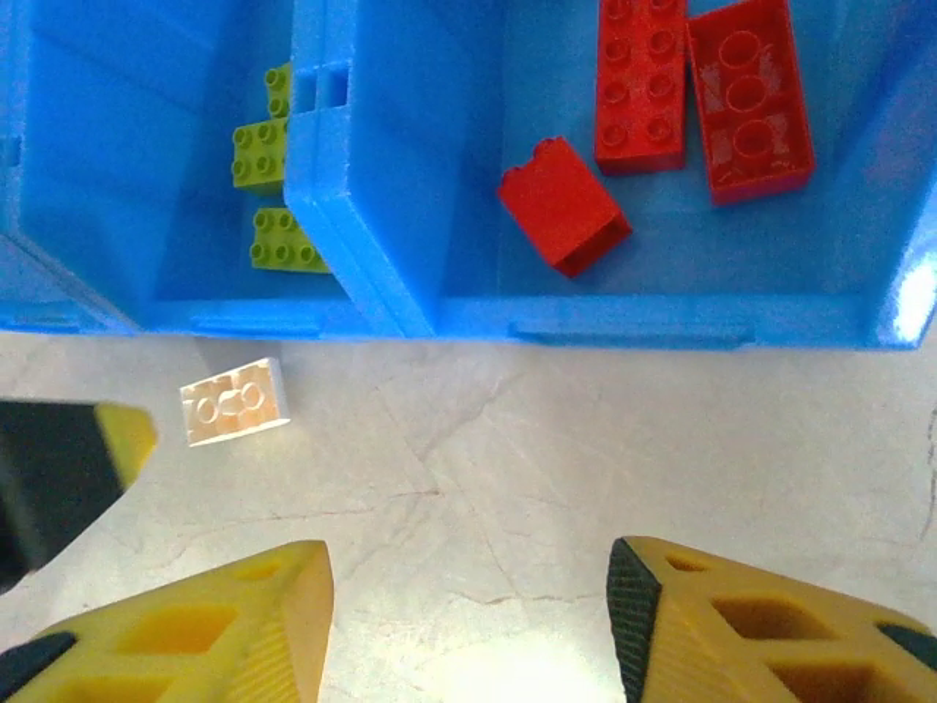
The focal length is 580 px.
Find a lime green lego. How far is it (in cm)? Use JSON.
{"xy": [258, 167], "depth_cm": 28.4}
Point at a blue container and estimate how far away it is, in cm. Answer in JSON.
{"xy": [425, 95], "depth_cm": 19.1}
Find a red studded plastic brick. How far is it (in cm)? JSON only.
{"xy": [743, 54], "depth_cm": 20.2}
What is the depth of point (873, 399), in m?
0.198
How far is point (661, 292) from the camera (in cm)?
22.4
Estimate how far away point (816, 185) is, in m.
0.203
